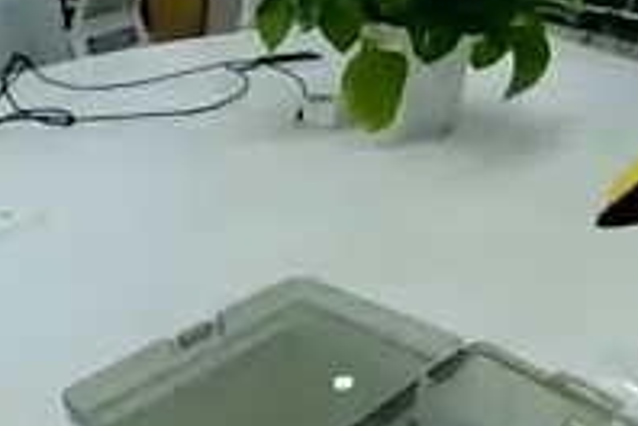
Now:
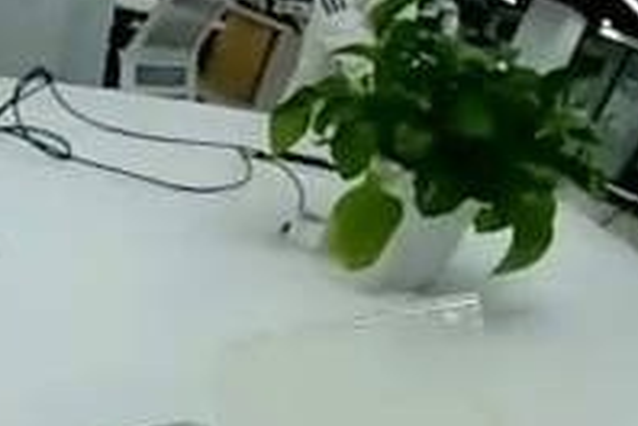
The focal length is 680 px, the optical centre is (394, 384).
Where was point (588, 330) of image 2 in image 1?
[606, 132]
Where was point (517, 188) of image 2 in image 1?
[504, 15]
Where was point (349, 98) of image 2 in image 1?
out of view
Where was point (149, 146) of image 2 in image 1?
[143, 89]
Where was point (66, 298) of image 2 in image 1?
[128, 228]
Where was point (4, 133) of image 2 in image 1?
[5, 123]
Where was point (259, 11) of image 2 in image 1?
out of view
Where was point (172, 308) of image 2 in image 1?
[228, 206]
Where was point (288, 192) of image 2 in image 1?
[289, 85]
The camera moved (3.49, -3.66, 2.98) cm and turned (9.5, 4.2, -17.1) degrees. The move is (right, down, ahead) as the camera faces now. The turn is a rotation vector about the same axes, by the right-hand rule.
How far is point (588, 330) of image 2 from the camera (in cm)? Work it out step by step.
Same point in image 1: (606, 132)
Lens distortion: too large to triangulate
Depth ≈ 90.1 cm
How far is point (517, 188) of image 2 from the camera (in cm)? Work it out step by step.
Same point in image 1: (504, 15)
Lens distortion: too large to triangulate
Depth ≈ 62.7 cm
